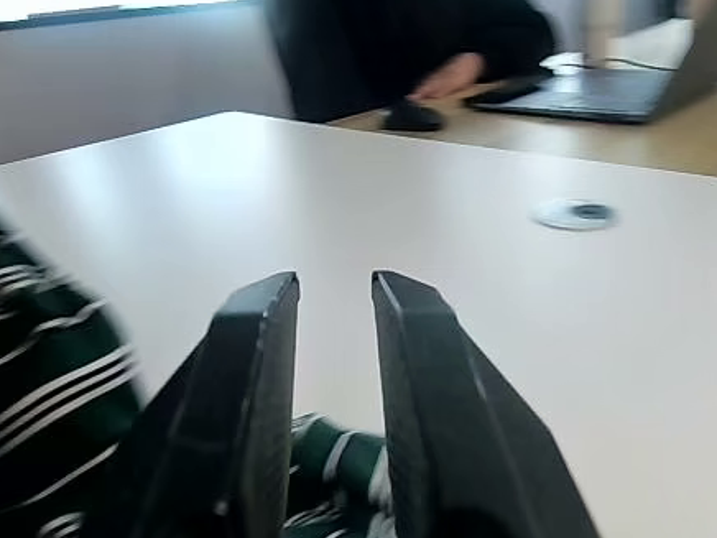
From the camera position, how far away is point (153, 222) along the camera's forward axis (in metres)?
0.463

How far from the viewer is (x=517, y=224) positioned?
0.386m

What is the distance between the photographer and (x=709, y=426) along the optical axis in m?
0.207

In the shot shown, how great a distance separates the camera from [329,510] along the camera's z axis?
17.1cm

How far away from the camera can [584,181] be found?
1.467 feet

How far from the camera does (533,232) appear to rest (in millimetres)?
373

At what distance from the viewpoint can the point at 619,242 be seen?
350mm

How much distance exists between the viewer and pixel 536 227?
378 millimetres

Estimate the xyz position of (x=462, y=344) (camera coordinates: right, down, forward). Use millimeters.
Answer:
(15, 11, 71)

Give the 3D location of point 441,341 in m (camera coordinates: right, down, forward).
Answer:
(0.012, 0.010, 0.071)

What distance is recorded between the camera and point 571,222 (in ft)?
1.245

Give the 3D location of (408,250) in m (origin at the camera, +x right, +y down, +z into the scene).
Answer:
(0.036, -0.013, 0.364)
